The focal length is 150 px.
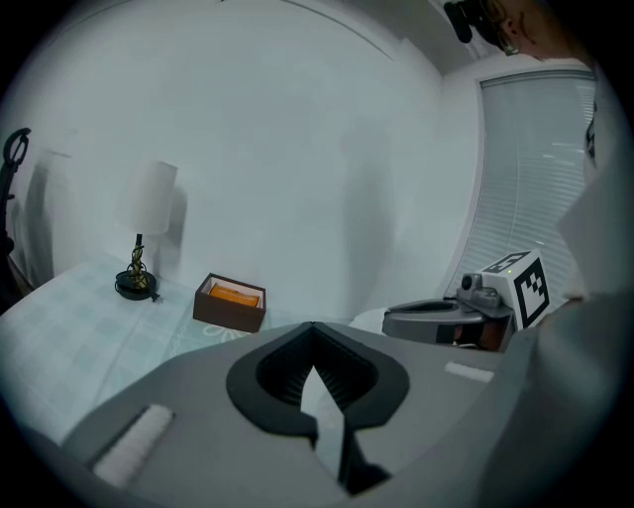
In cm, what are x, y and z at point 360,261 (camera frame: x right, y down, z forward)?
(19.2, 3.6, 65.1)

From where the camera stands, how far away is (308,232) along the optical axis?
1.752 ft

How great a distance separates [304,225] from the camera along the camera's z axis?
1.714 ft

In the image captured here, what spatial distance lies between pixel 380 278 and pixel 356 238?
0.27 meters

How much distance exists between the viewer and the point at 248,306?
1.255ft

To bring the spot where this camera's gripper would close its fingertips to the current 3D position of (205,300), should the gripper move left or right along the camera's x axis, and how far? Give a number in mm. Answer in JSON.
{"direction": "left", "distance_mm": 304}

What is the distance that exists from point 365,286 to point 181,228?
77.8cm

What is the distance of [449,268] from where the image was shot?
0.47 m

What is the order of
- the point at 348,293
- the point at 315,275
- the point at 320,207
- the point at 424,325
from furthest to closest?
1. the point at 348,293
2. the point at 315,275
3. the point at 320,207
4. the point at 424,325

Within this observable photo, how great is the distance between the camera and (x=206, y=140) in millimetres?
331

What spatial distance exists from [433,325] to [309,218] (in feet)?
1.55

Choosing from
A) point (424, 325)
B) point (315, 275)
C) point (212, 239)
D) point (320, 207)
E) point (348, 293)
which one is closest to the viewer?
point (424, 325)

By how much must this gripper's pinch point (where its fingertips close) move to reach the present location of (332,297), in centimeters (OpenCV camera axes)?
(6.0, 14.3, 54.2)

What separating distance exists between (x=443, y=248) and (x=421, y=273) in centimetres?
13.6

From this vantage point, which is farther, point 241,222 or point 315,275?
point 315,275

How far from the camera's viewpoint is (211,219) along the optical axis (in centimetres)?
40.8

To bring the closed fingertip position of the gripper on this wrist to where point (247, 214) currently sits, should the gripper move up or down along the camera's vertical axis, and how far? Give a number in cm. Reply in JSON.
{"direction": "up", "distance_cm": 17.7}

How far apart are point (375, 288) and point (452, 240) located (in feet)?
1.37

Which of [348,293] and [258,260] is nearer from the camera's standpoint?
[258,260]

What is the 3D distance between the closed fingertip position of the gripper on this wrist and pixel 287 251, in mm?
436

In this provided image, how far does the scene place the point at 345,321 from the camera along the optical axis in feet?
2.25

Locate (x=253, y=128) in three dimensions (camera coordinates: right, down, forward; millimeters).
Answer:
(-202, -395, 370)

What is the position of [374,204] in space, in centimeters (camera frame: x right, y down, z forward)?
(24.6, -20.6, 59.6)

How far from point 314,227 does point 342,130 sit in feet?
1.28

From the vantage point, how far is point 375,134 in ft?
1.66

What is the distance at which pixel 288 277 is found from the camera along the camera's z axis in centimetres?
55.4
